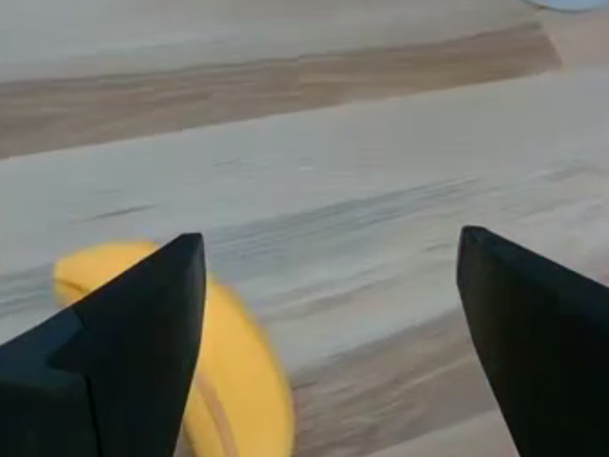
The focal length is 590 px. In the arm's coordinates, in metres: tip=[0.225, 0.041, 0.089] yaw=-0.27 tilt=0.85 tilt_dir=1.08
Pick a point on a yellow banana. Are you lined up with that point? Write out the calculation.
Yellow banana: at (226, 363)
Where the gripper would land, going straight down: (250, 329)
Error right in the image ≈ -0.007 m
Error up in the image ≈ -0.010 m
Image right, in the arm's axes = (cos(yaw), sin(yaw)) = (cos(-0.27), sin(-0.27)) = (0.964, -0.267)
Image up, in the arm's axes = (-sin(yaw), cos(yaw)) = (0.267, 0.964)
Move = error right × image right + error up × image up = -0.007 × (0.964, -0.267) + (-0.010) × (0.267, 0.964) = (-0.009, -0.008) m
New position = tip + move = (0.225, 0.041) + (-0.009, -0.008) = (0.216, 0.033) m
Length of the move = √((-0.009)² + (-0.008)²) = 0.012 m
Lined up (within 0.02 m)? 0.012 < 0.02, so yes
